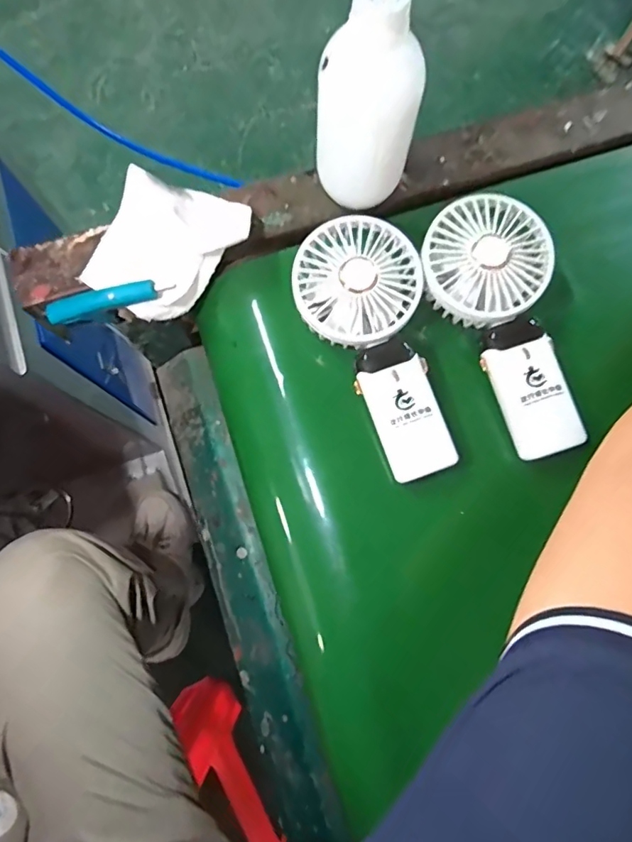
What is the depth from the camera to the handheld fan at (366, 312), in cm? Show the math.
Edges: (347, 215), (398, 483)
Physical size across the line of sight ~ 18.8 cm
Apparent size = sqrt((398 - 347)**2 + (483 - 215)**2) = 273 px
Focal length ~ 500 px
Depth = focal length * physical size / apparent size = 500 * 18.8 / 273 = 34.4 cm
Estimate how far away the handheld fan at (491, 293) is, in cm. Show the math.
Edges: (479, 194), (525, 462)
Physical size across the line of sight ~ 19.0 cm
Apparent size = sqrt((525 - 479)**2 + (462 - 194)**2) = 272 px
Depth = focal length * physical size / apparent size = 500 * 19.0 / 272 = 34.9 cm
